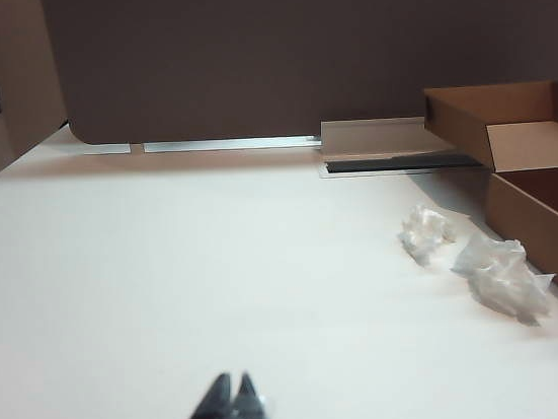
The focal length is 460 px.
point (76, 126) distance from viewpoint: 30.5 inches.
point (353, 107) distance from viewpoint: 30.0 inches.
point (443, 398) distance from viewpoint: 12.0 inches.
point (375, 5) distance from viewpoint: 27.2 inches.
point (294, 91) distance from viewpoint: 29.5 inches.
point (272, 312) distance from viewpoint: 15.4 inches.
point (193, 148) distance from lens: 31.6 inches.
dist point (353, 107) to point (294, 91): 4.0 inches.
